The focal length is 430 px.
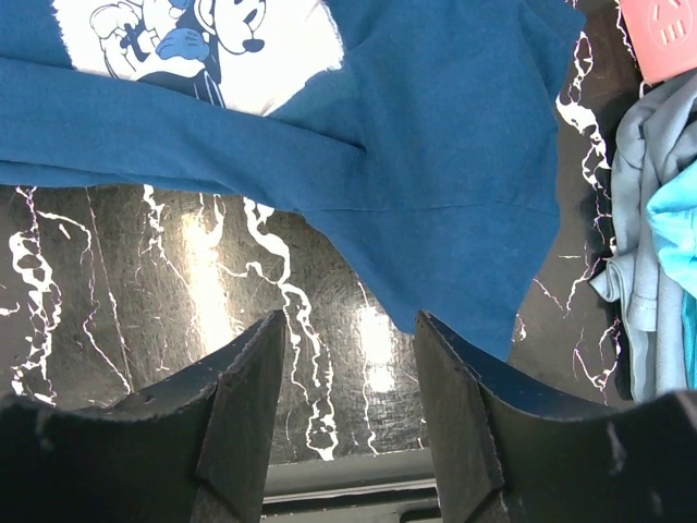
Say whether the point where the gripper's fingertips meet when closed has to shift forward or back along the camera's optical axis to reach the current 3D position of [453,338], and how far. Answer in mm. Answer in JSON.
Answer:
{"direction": "back", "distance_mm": 34}

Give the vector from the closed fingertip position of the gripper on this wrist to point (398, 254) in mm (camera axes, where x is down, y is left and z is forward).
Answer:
(-27, -30, 117)

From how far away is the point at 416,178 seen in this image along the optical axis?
0.258m

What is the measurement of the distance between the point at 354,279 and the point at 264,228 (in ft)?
0.237

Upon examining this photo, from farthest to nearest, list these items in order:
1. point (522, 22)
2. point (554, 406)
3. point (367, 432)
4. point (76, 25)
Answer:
point (367, 432), point (76, 25), point (522, 22), point (554, 406)

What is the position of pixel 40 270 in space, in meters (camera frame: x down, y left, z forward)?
(0.003, 0.221, 0.299)

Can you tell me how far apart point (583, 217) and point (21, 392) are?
43.0 centimetres

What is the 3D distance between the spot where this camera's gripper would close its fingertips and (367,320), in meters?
0.161

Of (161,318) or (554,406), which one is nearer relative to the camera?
(554,406)

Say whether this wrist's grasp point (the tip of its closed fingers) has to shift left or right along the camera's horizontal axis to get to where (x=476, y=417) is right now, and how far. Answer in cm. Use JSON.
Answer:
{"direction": "right", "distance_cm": 2.4}

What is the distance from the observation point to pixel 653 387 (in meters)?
0.302

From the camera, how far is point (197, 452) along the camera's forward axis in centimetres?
6.7

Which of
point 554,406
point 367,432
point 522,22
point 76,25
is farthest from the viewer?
point 367,432

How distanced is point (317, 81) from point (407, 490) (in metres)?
0.313

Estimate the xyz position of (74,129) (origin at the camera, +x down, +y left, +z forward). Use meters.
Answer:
(-0.085, 0.173, 0.263)

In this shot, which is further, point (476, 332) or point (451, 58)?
point (476, 332)

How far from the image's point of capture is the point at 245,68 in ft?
0.881

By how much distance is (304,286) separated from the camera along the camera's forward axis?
303 millimetres

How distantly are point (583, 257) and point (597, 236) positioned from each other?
0.67 inches

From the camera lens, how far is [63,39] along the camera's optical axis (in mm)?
265

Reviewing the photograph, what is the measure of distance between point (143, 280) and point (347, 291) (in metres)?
0.145

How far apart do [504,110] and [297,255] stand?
16.0cm

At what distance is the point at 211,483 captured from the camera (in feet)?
0.241

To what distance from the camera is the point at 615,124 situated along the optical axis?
0.922 ft

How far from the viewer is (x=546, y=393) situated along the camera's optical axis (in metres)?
0.078

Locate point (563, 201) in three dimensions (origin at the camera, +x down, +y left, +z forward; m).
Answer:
(-0.045, -0.145, 0.291)
